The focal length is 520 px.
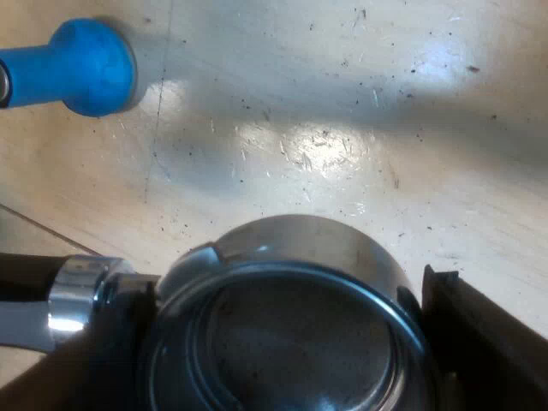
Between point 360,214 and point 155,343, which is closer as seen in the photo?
point 155,343

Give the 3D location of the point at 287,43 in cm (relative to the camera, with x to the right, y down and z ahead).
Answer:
(0.3, -8.0, 24.5)

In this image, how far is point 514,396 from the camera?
7.8cm

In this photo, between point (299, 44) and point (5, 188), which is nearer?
point (299, 44)

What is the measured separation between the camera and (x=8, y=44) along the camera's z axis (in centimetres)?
30.4

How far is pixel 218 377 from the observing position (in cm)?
13.3

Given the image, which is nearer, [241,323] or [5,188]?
[241,323]

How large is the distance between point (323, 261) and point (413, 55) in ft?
0.496

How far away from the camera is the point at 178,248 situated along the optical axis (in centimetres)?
30.7

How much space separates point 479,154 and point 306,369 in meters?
0.142

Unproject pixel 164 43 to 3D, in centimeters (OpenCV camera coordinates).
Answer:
(-5.9, -8.7, 26.8)

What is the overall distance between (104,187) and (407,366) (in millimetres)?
240

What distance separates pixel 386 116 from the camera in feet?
0.782

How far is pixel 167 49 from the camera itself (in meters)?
0.269

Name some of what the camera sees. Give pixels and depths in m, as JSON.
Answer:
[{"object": "pale wooden table", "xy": [342, 128], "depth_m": 0.248}, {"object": "blue tamper", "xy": [81, 64], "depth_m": 0.252}]

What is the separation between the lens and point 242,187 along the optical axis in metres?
0.278

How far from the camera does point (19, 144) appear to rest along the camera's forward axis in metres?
0.326

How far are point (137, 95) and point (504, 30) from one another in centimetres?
18.2
